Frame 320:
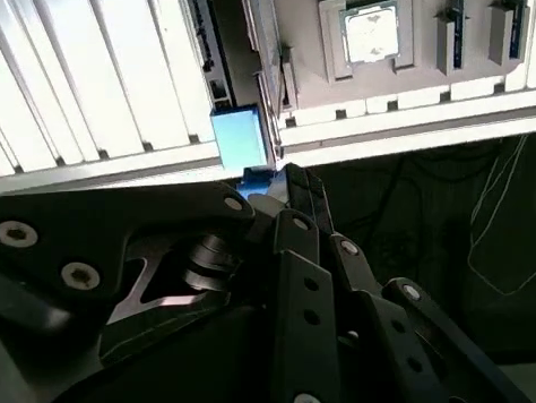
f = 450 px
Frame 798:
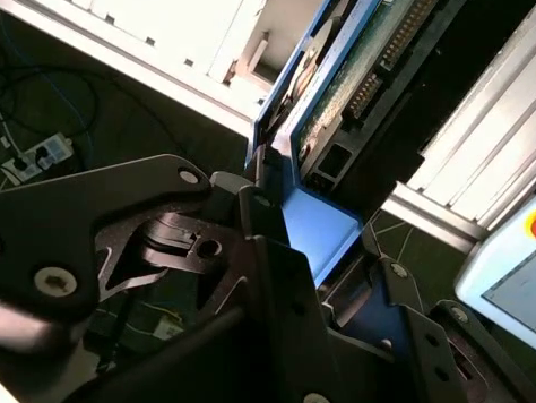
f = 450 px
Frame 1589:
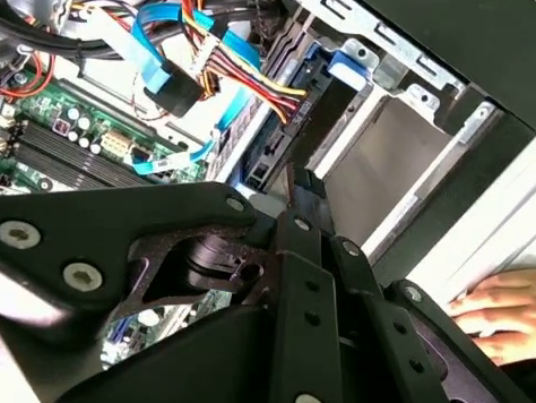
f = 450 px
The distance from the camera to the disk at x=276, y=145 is 22 centimetres.
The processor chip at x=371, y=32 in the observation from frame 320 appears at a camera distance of 30 centimetres.
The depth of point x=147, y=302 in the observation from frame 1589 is 10 centimetres.
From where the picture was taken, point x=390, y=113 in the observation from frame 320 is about 35 centimetres away.
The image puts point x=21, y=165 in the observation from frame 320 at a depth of 38 centimetres.
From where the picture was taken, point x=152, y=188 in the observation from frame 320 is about 10 centimetres away.
